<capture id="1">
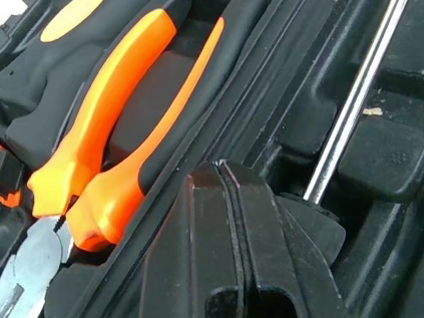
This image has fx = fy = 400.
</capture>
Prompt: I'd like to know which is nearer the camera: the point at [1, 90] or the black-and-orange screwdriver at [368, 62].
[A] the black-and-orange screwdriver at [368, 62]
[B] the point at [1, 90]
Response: A

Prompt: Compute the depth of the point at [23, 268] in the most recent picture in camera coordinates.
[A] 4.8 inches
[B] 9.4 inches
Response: A

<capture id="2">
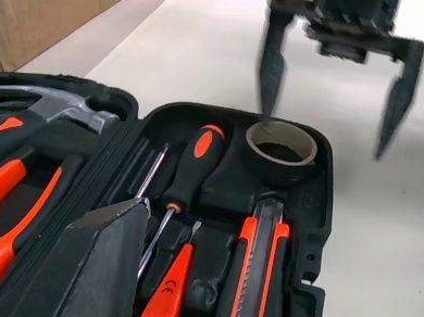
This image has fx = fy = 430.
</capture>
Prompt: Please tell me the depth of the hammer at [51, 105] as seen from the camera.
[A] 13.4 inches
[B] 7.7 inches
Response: A

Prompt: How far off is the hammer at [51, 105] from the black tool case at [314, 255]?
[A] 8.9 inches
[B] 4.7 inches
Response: A

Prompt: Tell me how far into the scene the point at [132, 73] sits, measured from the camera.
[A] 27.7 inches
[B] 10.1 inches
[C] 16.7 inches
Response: C

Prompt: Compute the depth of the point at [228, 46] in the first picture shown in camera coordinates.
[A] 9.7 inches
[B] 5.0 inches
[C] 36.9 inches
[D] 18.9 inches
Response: B

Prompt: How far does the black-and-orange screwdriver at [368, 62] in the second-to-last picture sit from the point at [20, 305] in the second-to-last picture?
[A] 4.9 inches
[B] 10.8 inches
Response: A

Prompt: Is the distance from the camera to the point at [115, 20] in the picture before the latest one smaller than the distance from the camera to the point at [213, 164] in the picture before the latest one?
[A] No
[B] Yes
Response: A

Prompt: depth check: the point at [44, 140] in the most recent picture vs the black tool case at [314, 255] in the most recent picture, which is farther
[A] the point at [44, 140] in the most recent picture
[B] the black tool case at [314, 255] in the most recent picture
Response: A

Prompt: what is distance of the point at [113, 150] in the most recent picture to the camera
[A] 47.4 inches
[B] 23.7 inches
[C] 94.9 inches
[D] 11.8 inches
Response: D

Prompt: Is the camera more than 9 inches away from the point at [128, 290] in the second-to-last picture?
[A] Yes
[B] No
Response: B

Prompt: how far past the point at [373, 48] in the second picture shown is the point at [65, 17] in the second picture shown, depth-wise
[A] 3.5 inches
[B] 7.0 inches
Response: B

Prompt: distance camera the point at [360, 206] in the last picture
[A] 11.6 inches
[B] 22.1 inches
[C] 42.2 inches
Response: A

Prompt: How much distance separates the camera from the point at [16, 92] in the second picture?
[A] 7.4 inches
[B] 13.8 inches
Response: B

